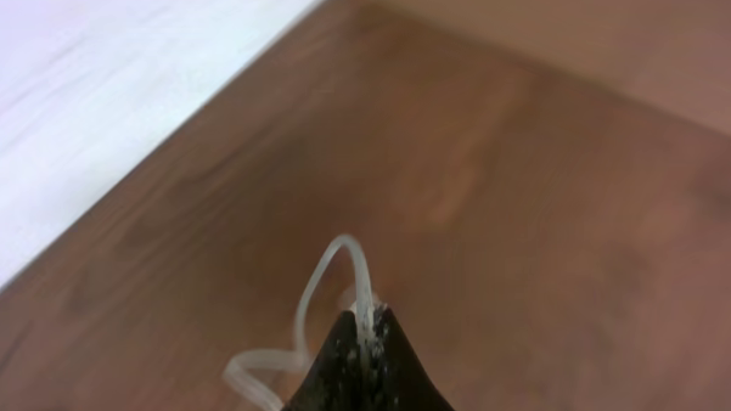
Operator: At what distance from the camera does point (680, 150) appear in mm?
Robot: 417
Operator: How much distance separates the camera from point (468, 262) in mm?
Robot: 386
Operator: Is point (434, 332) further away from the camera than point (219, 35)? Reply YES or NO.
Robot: NO
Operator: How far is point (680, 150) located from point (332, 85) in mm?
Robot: 399
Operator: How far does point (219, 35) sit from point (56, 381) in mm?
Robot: 419
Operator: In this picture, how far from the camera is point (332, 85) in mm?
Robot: 518
